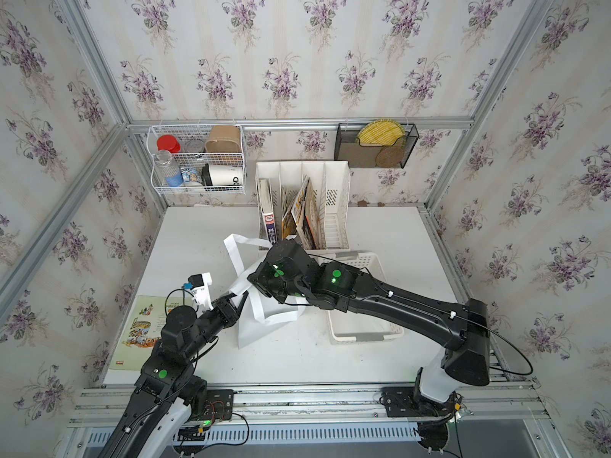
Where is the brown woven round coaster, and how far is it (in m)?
(386, 157), 0.987 m
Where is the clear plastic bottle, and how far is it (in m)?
(168, 171), 0.928 m
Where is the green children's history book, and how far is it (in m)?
(135, 341), 0.854 m
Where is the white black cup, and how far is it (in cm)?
(212, 175), 93.8 cm
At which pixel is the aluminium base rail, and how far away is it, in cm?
(358, 414), 73.8 cm
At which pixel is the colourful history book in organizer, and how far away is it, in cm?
(311, 228), 94.6 cm
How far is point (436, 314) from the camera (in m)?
0.440
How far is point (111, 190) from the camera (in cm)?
91.3
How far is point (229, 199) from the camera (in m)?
1.237
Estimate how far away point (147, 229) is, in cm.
113.1
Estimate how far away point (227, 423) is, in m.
0.727
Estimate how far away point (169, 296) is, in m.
0.631
